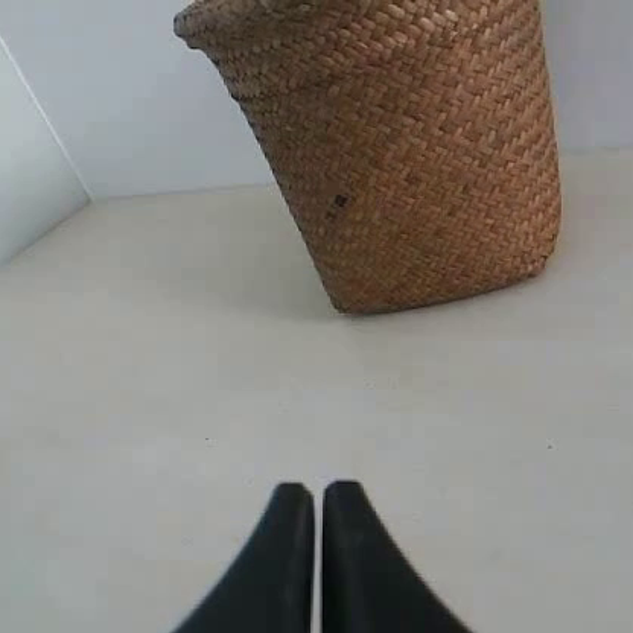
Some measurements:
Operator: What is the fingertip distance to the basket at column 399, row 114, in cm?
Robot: Around 38.0 cm
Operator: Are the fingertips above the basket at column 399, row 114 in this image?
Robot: No
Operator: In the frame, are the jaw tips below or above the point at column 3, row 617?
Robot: Above
